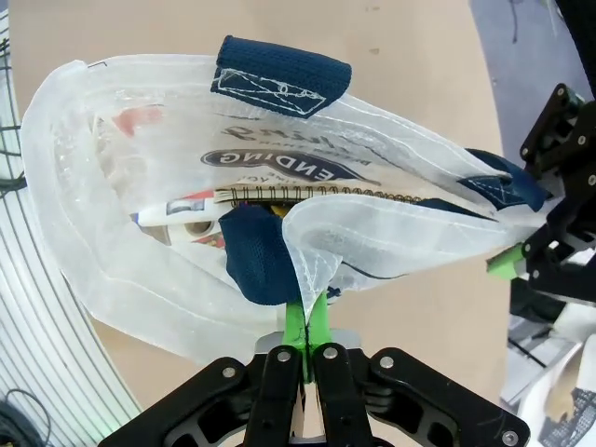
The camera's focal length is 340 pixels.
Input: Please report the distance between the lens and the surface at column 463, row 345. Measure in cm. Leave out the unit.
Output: 49.0
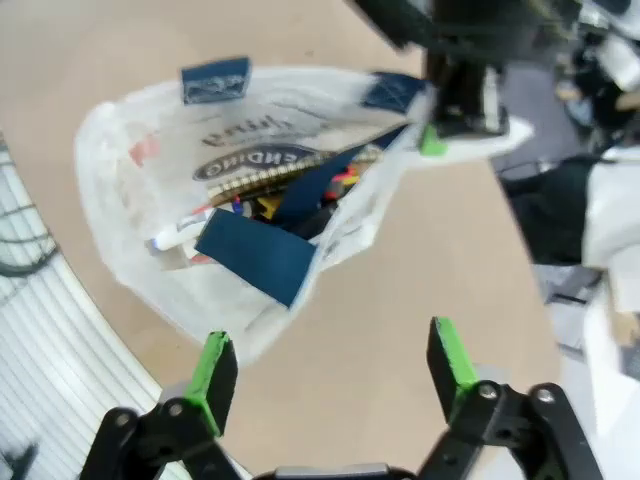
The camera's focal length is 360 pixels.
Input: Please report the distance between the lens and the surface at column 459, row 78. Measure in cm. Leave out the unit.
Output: 22.8
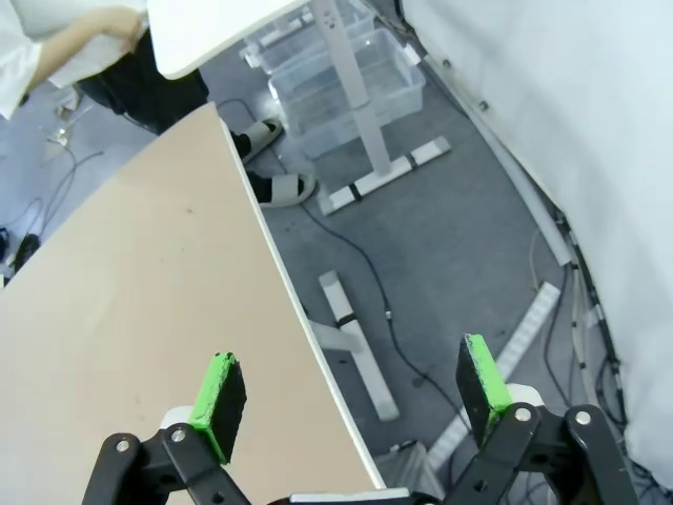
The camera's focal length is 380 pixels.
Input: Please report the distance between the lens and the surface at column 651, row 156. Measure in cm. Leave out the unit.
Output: 57.8
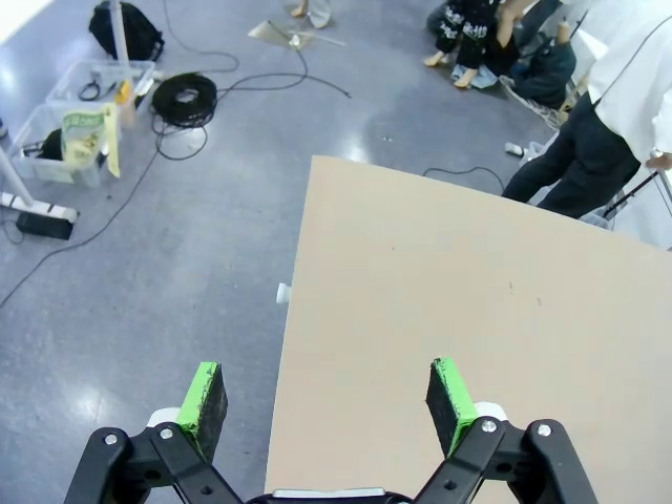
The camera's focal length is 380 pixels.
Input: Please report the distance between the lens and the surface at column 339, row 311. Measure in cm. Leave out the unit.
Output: 46.7
